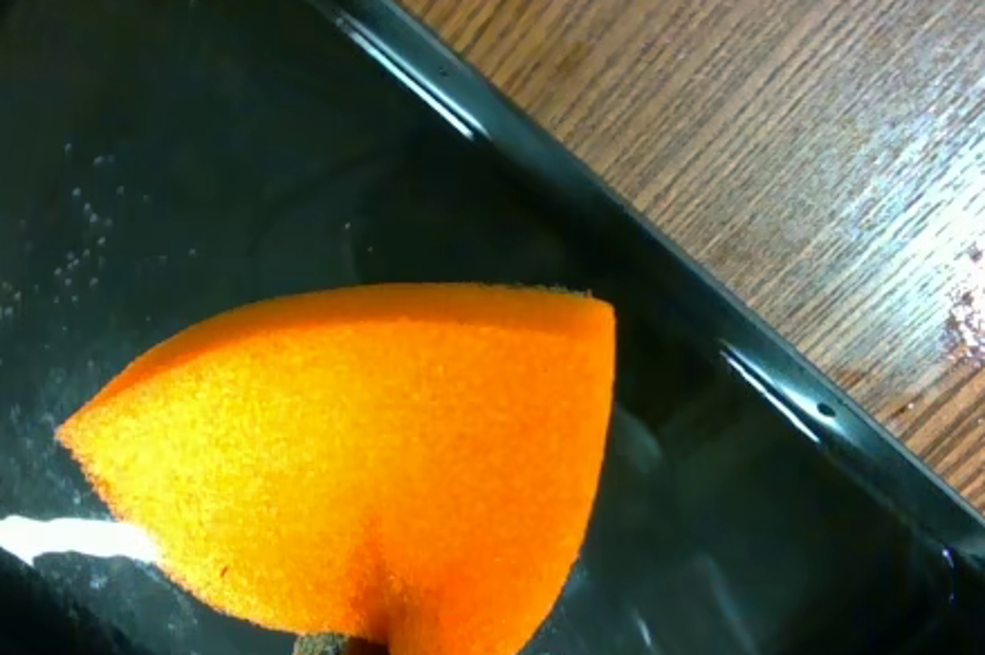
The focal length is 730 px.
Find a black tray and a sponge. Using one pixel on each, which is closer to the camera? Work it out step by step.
Black tray: at (871, 487), depth ≈ 16.3 cm
Sponge: at (355, 465), depth ≈ 7.6 cm
Compare the depths: 7.6 < 16.3
Closer: sponge
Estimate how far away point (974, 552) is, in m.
0.158
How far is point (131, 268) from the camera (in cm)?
16.4
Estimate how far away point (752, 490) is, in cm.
16.6
